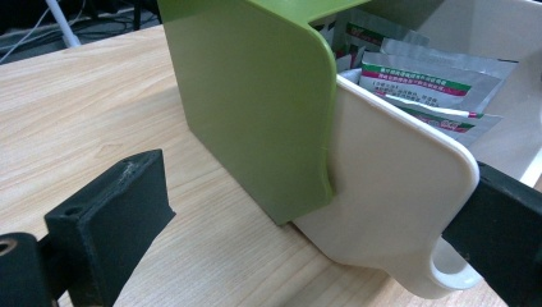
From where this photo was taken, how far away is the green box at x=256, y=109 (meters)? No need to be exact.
Its depth is about 0.13 m.
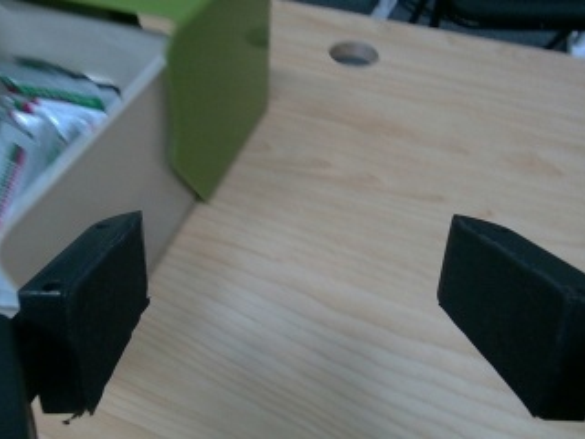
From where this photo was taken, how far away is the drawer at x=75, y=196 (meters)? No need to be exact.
Its depth is about 0.15 m.
